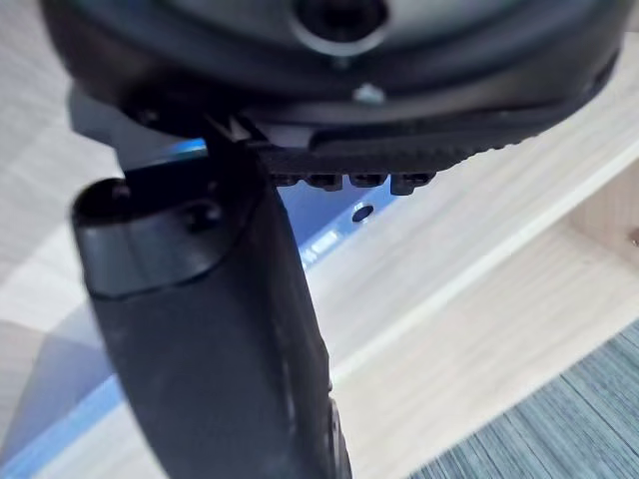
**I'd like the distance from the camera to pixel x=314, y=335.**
7.9 centimeters.

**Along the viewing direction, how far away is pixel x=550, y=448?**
47.3 centimeters.

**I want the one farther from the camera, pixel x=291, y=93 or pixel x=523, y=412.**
Pixel x=523, y=412.

